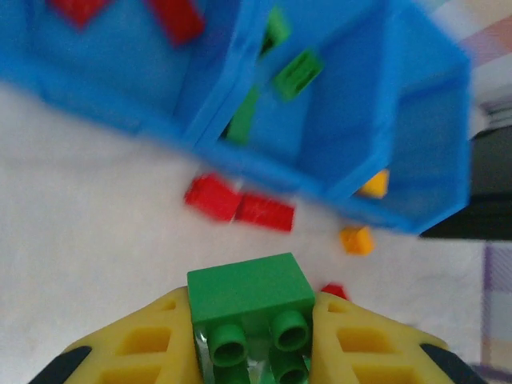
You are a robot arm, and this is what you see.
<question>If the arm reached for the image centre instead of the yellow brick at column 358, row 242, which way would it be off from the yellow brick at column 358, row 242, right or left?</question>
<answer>Left.</answer>
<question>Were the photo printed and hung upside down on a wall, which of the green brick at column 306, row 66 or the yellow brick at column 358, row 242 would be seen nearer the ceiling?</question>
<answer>The yellow brick.</answer>
